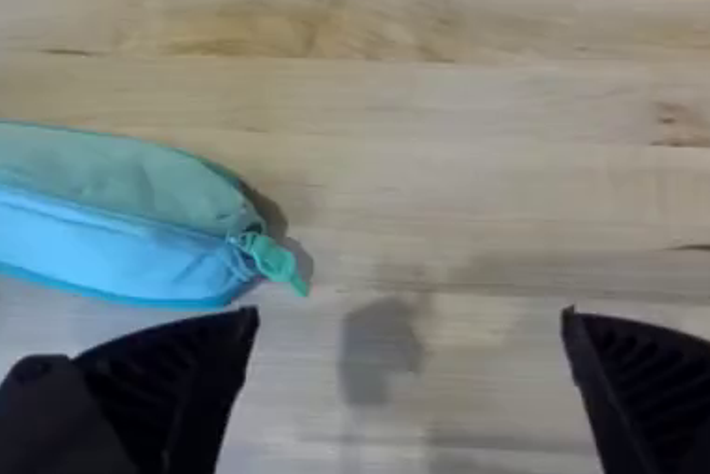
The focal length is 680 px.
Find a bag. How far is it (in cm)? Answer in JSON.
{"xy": [90, 211], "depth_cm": 32.1}
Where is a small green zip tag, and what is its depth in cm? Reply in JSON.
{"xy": [273, 256], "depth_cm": 36.5}
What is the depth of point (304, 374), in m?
0.40
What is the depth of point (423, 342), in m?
0.40
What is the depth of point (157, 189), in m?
0.34
